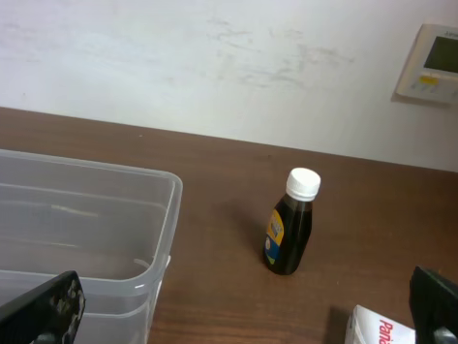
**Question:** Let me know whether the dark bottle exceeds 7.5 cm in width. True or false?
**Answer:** False

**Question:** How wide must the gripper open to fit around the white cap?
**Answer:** Close to 2.9 cm.

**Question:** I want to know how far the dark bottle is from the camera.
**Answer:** Estimated at 30.8 cm.

